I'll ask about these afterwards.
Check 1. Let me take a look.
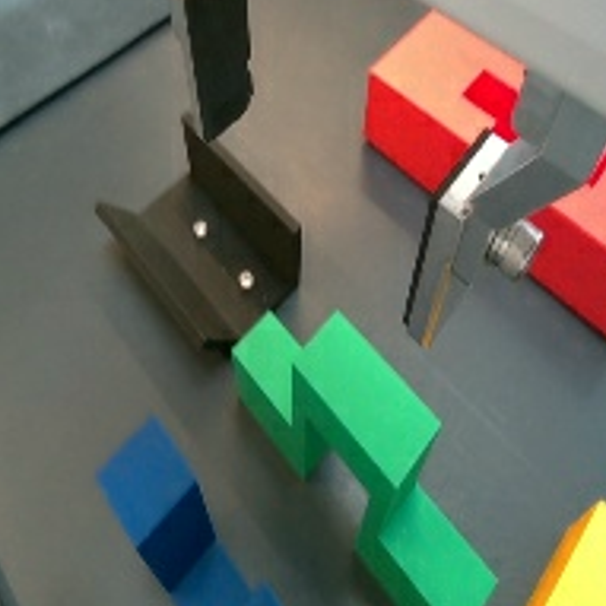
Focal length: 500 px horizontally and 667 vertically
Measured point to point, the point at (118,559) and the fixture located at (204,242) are 172 millimeters apart.
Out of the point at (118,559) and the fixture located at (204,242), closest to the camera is the point at (118,559).
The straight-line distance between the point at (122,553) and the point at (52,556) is 40 millimeters.
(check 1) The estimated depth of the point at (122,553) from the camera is 280 millimeters.
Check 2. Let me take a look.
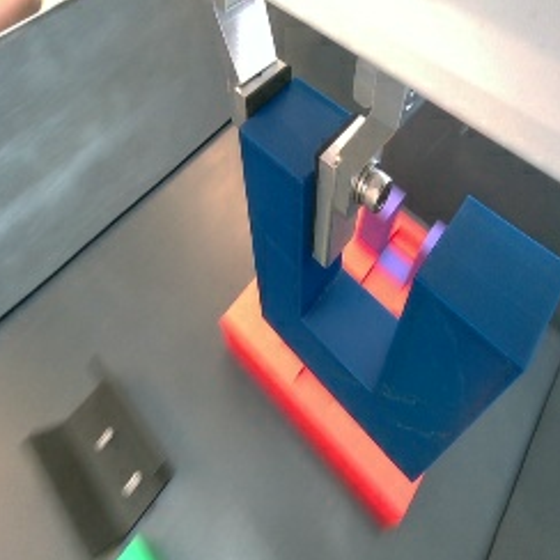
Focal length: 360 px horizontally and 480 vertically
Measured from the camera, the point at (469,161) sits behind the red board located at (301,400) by 91 millimeters.
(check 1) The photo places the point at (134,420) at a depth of 315 millimeters.
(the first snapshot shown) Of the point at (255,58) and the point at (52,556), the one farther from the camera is the point at (255,58).
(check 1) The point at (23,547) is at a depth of 280 millimeters.
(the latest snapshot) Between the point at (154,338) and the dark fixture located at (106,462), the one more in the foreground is the dark fixture located at (106,462).
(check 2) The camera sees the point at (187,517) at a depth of 360 millimeters.
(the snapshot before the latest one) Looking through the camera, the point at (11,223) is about 381 millimeters away.
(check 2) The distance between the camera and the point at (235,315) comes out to 395 millimeters.
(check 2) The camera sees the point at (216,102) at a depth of 588 millimeters.
